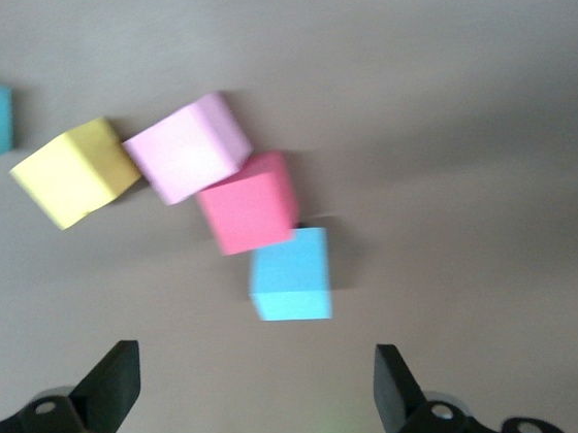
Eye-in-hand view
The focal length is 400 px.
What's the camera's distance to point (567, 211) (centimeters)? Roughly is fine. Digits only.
36

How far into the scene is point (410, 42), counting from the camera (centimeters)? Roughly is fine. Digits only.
31

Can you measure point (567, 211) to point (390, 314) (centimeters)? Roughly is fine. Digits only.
19

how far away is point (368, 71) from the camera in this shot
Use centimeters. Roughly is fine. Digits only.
33

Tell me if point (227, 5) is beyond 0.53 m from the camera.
Nope.

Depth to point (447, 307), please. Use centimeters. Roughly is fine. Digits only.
42

